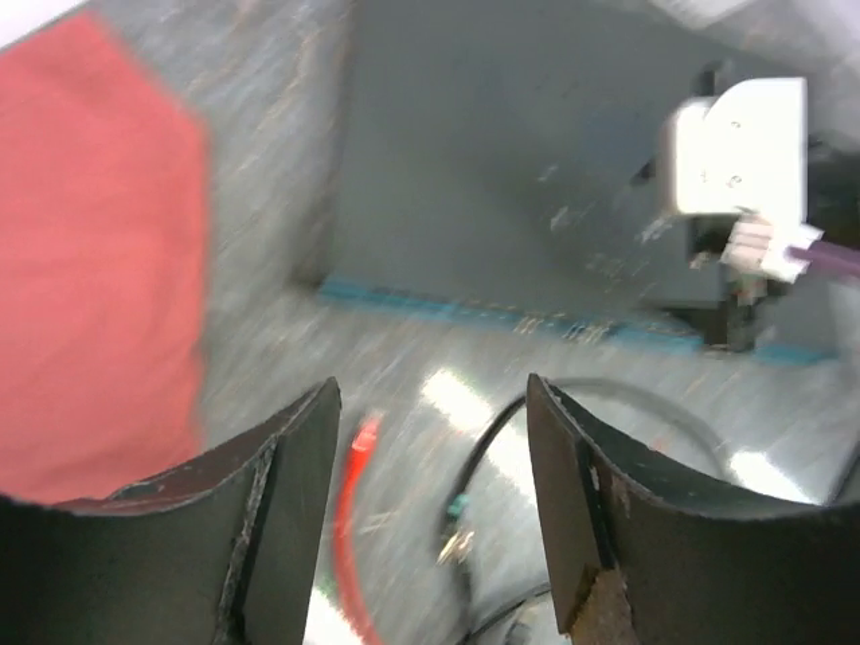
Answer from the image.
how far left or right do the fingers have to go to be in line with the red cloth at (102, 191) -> Left 21.6 cm
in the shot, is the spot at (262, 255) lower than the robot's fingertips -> No
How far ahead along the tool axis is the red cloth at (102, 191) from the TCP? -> 20.3 cm
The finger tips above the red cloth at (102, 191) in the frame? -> No
